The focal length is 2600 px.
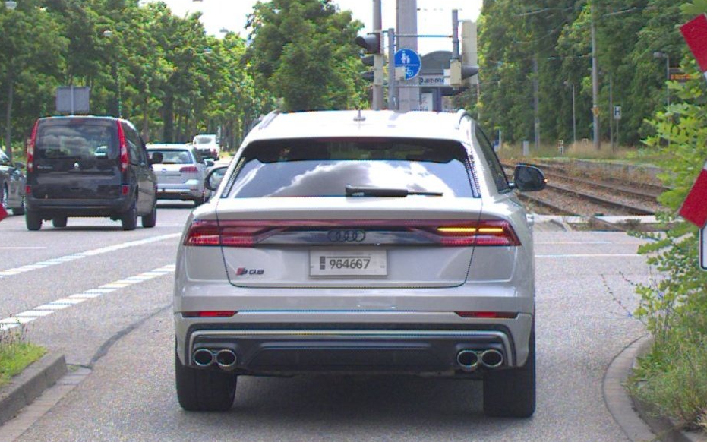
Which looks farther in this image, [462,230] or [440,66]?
[440,66]

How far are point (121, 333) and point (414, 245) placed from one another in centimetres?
673

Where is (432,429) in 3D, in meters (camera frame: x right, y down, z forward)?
(0.42, 1.11, 13.95)

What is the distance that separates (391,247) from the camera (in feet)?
44.2

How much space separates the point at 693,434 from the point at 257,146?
2784 mm

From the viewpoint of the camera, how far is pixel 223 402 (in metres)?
14.2

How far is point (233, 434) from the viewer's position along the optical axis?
13.7 metres

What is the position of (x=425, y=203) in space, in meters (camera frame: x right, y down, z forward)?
(0.37, -0.09, 13.45)

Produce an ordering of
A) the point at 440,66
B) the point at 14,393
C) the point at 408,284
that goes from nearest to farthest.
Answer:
the point at 408,284
the point at 14,393
the point at 440,66

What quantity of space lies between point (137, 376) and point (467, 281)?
3.74 m

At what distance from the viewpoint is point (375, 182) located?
13379 mm

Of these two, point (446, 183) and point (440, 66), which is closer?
point (446, 183)

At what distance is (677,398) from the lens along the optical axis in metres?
12.8

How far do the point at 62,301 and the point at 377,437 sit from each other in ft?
32.9

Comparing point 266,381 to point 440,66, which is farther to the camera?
point 440,66

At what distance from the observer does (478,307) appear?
13.4 m

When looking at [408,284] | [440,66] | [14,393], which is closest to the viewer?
[408,284]

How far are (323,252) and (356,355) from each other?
1.81 ft

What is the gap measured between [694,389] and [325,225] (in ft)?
6.82

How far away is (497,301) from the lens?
43.9 ft

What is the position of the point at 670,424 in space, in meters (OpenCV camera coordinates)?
(1.71, 1.09, 14.01)

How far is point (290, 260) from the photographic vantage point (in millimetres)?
13466

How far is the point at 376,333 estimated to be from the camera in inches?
525
